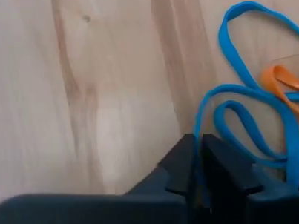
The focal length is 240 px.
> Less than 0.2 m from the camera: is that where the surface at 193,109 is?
yes
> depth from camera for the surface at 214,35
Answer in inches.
4.6
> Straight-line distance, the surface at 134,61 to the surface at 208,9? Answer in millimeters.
46
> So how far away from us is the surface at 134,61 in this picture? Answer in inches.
4.5
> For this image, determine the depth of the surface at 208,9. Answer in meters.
0.118
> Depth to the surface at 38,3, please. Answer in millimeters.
120
